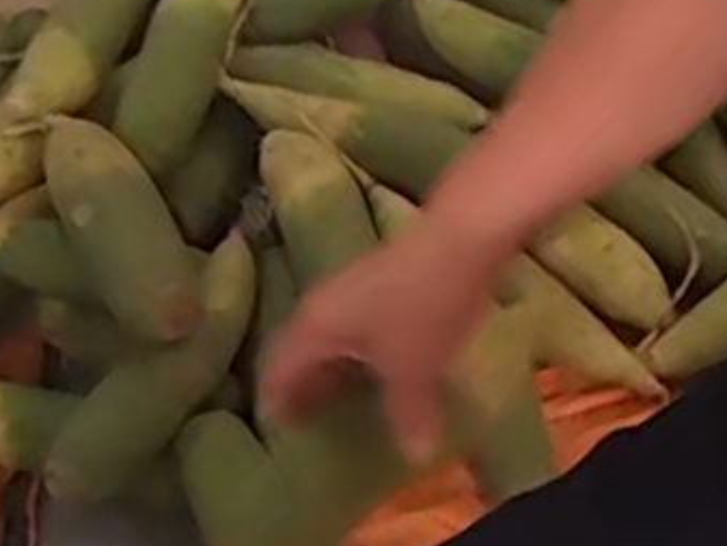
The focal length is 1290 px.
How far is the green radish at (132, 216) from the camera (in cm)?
81.2
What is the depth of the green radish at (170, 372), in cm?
77.7
